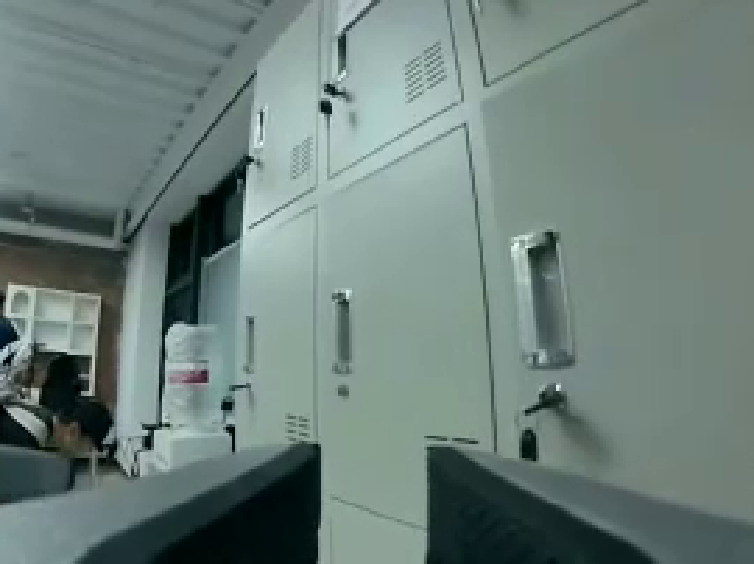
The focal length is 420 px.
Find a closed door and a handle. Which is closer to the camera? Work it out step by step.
Closed door: pixel (674, 163), depth ≈ 27.1 cm
Handle: pixel (540, 300), depth ≈ 34.3 cm
Comparison: 27.1 < 34.3
Closer to the camera: closed door
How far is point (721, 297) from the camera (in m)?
0.234
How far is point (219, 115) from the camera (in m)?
2.573
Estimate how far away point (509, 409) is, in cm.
34.6
